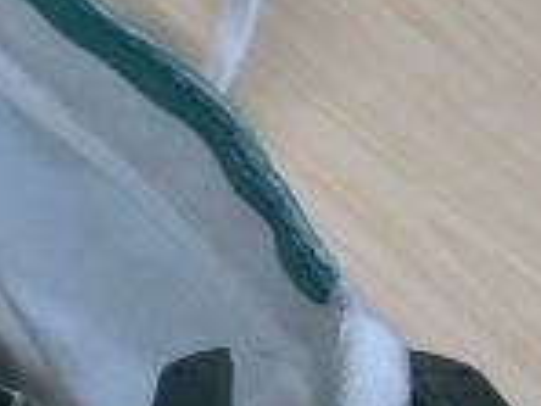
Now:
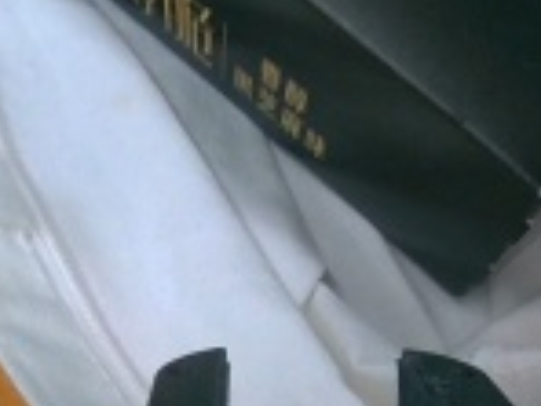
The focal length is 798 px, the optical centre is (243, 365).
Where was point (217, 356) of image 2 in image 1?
on the gripper
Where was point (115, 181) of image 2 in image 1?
out of view
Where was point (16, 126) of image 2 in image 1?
out of view
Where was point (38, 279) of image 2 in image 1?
out of view
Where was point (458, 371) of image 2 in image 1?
on the gripper
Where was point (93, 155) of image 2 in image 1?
out of view
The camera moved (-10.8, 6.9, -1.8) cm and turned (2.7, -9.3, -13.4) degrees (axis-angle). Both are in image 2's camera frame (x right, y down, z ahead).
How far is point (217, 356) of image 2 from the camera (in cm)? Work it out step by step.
In image 1: it moves with the camera, so can't triangulate
Depth ≈ 10.6 cm
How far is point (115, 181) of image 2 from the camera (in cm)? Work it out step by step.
In image 1: out of view, so can't triangulate
Depth ≈ 18.3 cm
